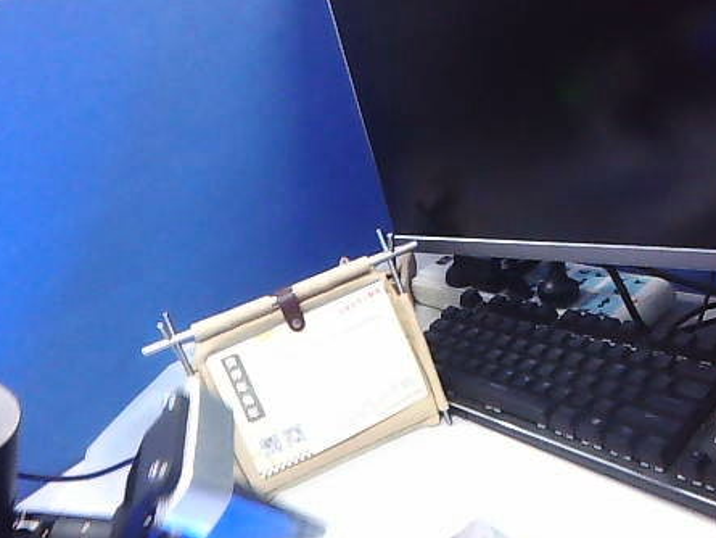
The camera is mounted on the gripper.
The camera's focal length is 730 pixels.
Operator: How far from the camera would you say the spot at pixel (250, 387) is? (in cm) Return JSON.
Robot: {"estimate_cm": 61}
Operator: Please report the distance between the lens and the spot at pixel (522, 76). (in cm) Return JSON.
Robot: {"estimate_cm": 51}
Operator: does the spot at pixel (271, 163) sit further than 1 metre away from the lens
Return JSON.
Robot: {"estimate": false}
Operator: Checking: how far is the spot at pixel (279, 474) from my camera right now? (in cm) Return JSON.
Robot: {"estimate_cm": 61}
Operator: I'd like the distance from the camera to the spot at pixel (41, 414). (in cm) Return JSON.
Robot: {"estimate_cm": 72}
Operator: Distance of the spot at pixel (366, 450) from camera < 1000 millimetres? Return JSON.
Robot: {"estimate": true}
